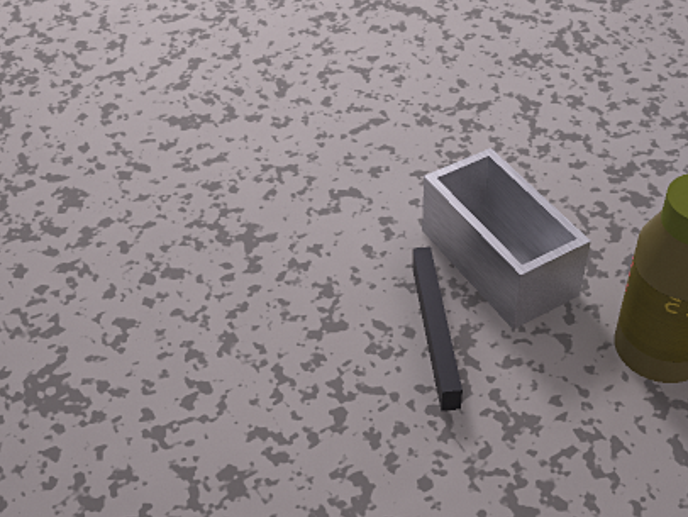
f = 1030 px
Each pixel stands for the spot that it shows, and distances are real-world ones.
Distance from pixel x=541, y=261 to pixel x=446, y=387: 71 mm
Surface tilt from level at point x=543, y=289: 90°
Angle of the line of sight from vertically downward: 44°
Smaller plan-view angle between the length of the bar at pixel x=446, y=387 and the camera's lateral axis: 84°
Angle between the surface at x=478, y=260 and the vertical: 0°
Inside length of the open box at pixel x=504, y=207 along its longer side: 68 mm
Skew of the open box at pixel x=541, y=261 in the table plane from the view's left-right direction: 60°
